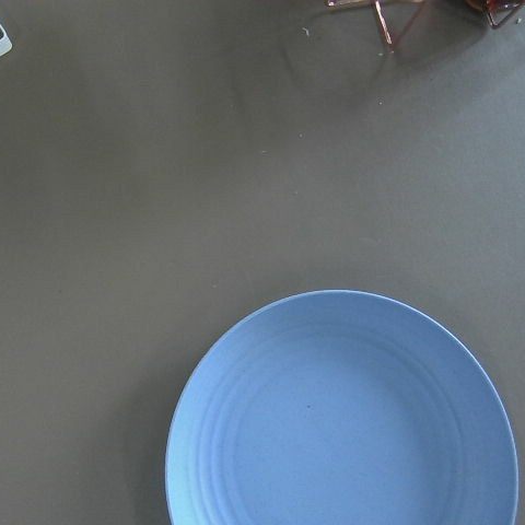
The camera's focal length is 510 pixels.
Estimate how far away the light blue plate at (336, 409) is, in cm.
33.4
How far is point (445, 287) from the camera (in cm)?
37.0
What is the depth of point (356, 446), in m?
0.34
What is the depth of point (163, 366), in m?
0.35
